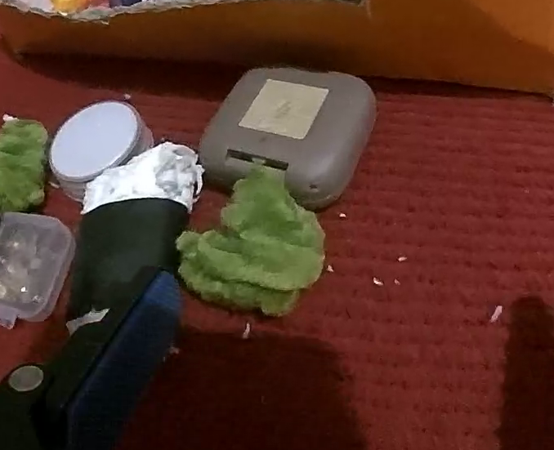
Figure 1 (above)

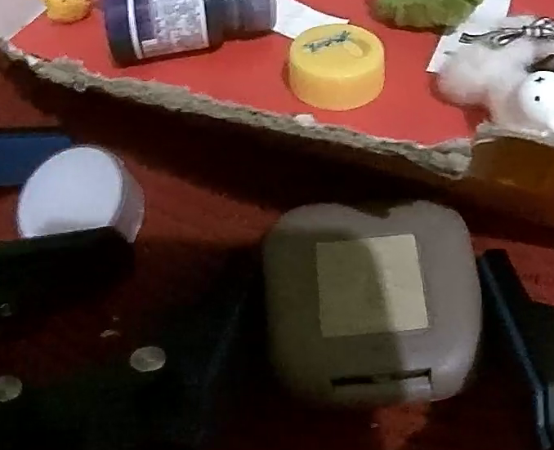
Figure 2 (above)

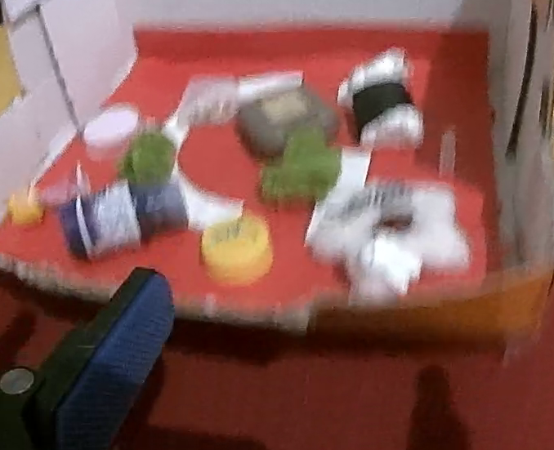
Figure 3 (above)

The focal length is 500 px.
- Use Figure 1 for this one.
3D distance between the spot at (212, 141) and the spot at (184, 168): 1.1 centimeters.
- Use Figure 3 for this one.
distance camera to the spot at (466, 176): 21.4 centimeters.
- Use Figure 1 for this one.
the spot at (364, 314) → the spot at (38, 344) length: 9.1 centimeters.
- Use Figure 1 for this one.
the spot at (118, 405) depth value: 8.3 centimeters.
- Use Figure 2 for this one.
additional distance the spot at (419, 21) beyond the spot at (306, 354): 6.1 centimeters.
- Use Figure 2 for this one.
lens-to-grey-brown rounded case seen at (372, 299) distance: 9.5 centimeters.
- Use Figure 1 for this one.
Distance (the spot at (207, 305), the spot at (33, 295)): 5.4 centimeters.
